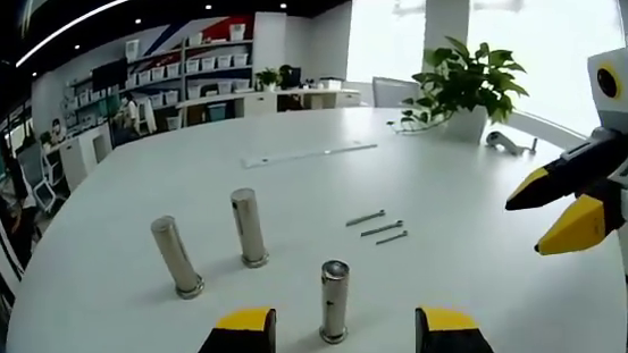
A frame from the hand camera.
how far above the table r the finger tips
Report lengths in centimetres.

3.8 cm

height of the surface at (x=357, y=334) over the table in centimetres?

0.0 cm

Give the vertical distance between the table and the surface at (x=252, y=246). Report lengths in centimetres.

2.1 cm

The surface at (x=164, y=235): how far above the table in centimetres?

6.0 cm

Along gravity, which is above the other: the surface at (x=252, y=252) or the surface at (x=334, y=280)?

The surface at (x=334, y=280)

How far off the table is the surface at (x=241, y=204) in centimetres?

6.1 cm

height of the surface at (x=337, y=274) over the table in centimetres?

6.2 cm

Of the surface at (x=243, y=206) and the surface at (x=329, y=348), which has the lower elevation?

The surface at (x=329, y=348)

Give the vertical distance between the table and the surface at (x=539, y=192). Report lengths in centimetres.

9.3 cm

